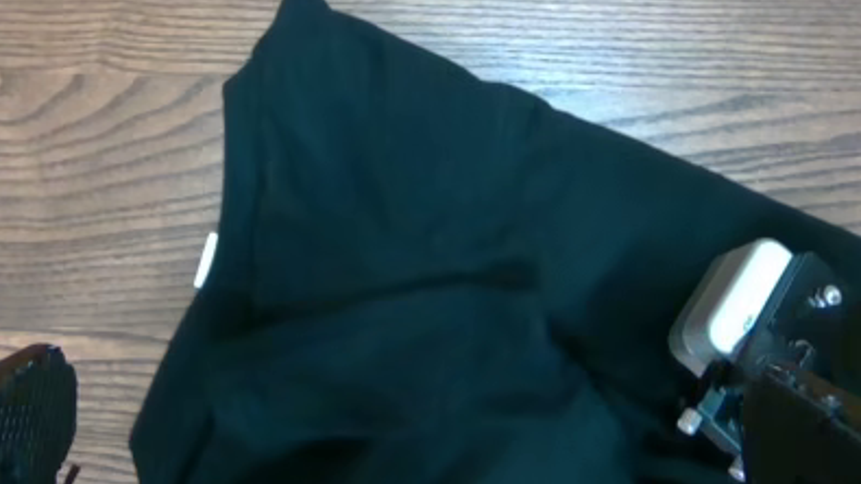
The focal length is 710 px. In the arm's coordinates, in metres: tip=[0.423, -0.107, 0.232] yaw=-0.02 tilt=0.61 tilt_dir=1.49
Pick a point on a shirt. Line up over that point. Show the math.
Shirt: at (413, 291)
Going straight down, the gripper lands at: (392, 289)
Offset right in the picture ≈ 0.010 m
Offset up in the picture ≈ -0.001 m
Picture right, in the arm's axes = (cos(yaw), sin(yaw)) = (cos(-0.02), sin(-0.02)) = (1.000, -0.020)
Picture up, in the arm's axes = (-sin(yaw), cos(yaw)) = (0.020, 1.000)
Move = offset right * picture right + offset up * picture up = 0.010 * (1.000, -0.020) + (-0.001) * (0.020, 1.000) = (0.010, -0.001) m
Goal = tip + move = (0.423, -0.107) + (0.010, -0.001) = (0.433, -0.108) m
Length of the move = sqrt(0.010^2 + (-0.001)^2) = 0.010 m
Lined up before the move (within 0.02 m)? 0.010 < 0.02, so yes
